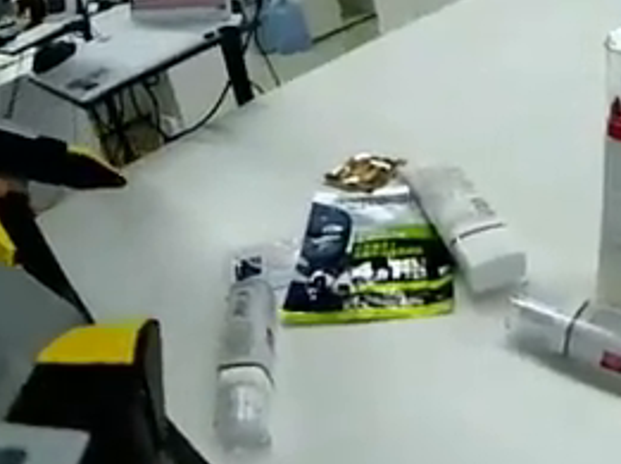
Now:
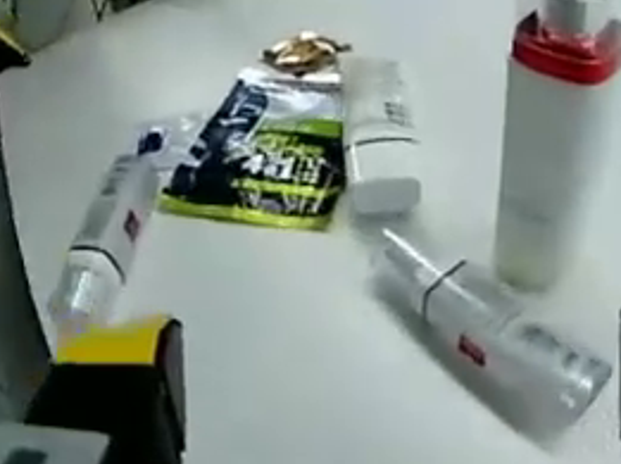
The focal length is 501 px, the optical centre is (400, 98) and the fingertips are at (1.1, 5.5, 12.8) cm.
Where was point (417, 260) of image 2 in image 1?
[545, 313]
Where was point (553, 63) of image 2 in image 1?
out of view
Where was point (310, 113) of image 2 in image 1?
[395, 221]
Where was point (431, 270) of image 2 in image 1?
[559, 316]
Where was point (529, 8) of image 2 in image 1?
[613, 97]
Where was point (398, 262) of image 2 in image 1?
[533, 318]
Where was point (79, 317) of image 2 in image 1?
[249, 426]
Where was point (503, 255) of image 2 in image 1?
[606, 292]
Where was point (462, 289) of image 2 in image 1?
[589, 322]
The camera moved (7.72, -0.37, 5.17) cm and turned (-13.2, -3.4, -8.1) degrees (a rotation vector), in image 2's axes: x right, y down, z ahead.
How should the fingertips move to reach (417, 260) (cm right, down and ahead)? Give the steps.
Match in image 1: (545, 313)
Lens distortion: too large to triangulate
Estimated depth ≈ 21.6 cm
Right of the camera ≈ 0.8 cm
Down from the camera ≈ 7.3 cm
Offset = (right, down, depth) − fingertips = (0.8, 7.3, 21.6) − (1.1, 5.5, 12.8) = (-0.3, 1.8, 8.8) cm
Between the fingers? no
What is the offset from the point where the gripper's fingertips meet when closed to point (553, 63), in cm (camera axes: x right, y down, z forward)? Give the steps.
Match in image 1: out of view, so can't triangulate
Estimated depth ≈ 16.3 cm
Right of the camera = (x − centre x) × depth ÷ focal length = (553 − 400) × 16.3 ÷ 501 = 5.0 cm
Down from the camera = (y − centre y) × depth ÷ focal length = (63 − 98) × 16.3 ÷ 501 = -1.1 cm
Offset = (right, down, depth) − fingertips = (5.0, -1.1, 16.3) − (1.1, 5.5, 12.8) = (3.9, -6.6, 3.5) cm
Between the fingers? no
